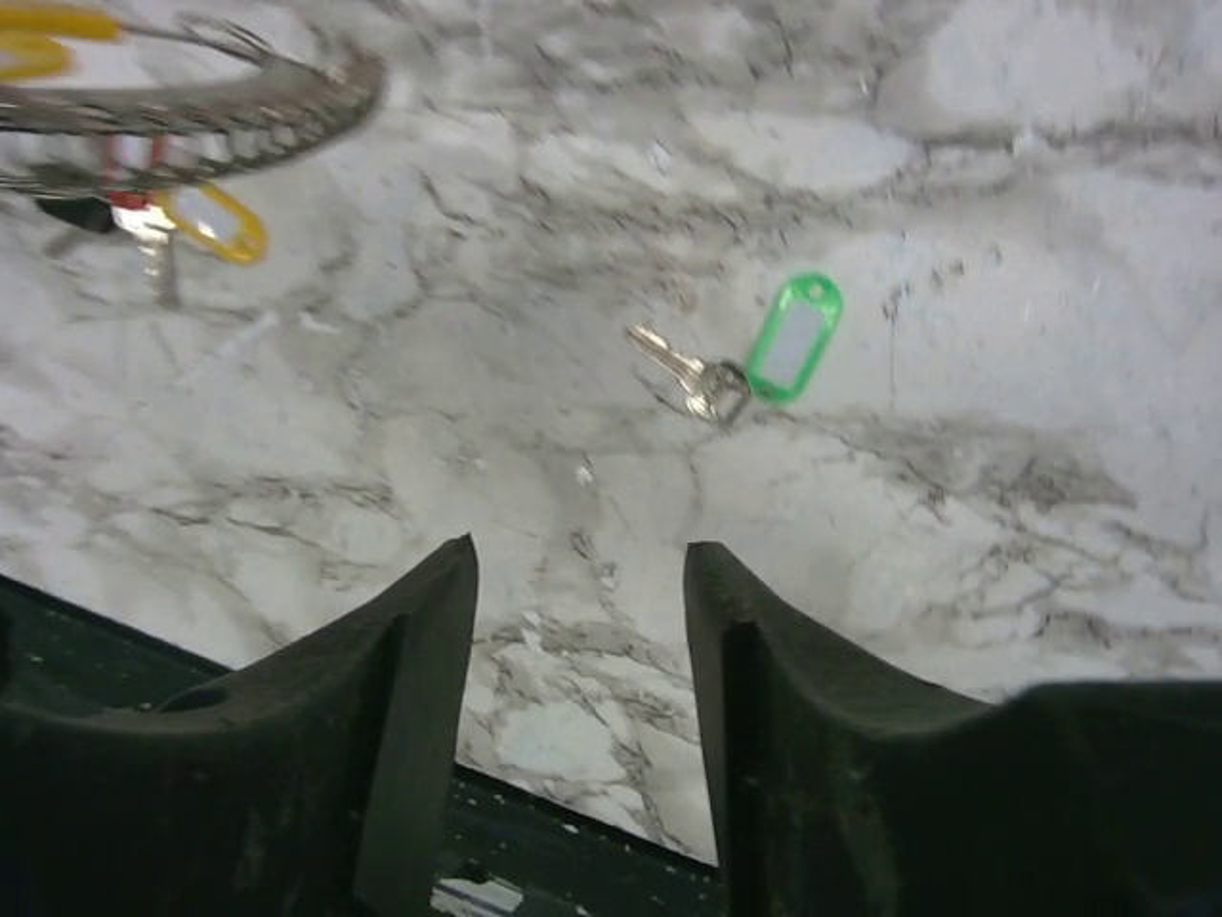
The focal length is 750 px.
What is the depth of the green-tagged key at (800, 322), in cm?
26.8
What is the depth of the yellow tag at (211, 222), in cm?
31.4
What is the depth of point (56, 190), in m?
0.129
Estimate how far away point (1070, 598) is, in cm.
27.3
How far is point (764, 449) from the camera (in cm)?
28.6
